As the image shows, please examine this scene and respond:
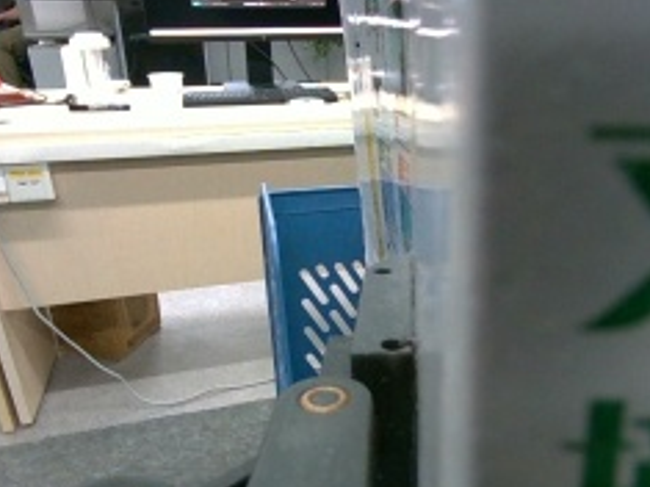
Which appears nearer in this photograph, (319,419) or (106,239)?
(319,419)

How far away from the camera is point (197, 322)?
6.793 feet

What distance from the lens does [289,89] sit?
1.73m

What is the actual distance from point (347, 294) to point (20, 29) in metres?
4.68

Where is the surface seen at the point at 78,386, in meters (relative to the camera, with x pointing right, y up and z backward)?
(-0.672, -0.398, -1.766)

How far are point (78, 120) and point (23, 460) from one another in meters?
0.81

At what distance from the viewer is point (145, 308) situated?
196.8cm

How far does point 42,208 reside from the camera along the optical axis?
1.42 metres

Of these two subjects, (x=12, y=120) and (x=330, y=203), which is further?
(x=12, y=120)

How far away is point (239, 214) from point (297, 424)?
1.45 m

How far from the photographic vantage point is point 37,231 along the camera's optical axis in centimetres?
143.7

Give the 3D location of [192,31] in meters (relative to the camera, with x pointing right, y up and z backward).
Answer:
(-0.353, 0.578, -1.720)

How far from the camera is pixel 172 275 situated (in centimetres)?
154.1

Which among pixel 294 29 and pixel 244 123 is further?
pixel 294 29

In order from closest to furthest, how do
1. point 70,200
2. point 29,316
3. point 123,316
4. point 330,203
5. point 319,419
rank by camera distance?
point 319,419 → point 330,203 → point 70,200 → point 29,316 → point 123,316

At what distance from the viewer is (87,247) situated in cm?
147.4

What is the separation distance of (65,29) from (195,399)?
3412 millimetres

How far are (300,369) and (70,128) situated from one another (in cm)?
120.3

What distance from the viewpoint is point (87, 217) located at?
4.735 feet

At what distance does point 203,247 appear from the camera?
1.53 metres

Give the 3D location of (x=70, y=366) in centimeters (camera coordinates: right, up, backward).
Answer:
(-72.8, -36.0, -185.4)

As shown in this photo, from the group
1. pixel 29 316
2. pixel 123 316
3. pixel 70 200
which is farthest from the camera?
pixel 123 316

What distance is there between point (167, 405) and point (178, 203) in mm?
566
